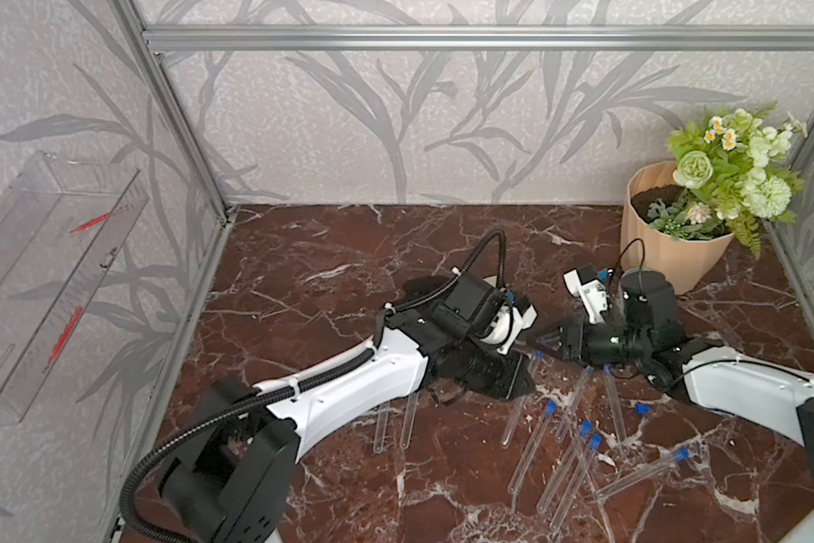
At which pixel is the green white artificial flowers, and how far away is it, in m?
(722, 192), 0.882 m
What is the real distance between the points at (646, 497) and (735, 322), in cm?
37.7
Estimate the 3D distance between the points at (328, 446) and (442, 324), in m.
0.354
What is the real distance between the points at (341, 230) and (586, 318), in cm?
60.5
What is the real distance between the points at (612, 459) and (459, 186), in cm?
62.5
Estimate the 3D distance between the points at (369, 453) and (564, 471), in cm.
29.8
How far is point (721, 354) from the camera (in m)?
0.659
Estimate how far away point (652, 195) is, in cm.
108.7
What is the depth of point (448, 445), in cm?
90.8
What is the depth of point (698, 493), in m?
0.860
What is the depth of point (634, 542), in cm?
81.6
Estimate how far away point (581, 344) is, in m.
0.785
